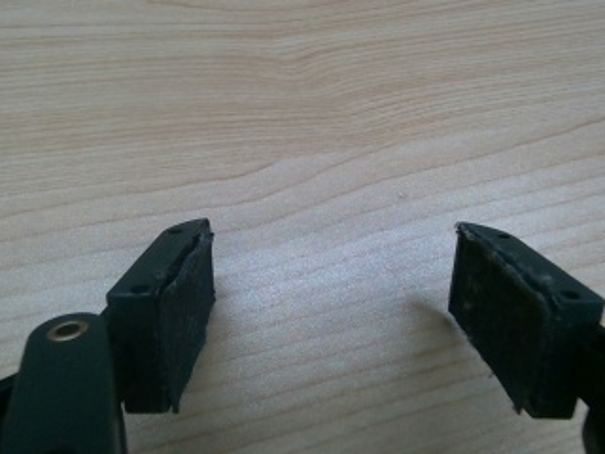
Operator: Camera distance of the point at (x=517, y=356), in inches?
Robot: around 3.0 inches
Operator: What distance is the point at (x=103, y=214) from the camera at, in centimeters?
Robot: around 12.5 centimeters
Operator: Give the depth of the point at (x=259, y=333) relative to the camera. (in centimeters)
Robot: around 11.4 centimeters
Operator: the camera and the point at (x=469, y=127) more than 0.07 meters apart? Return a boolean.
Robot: true
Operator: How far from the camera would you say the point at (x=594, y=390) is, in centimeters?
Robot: around 6.5 centimeters
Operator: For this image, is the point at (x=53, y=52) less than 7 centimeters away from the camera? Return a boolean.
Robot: false
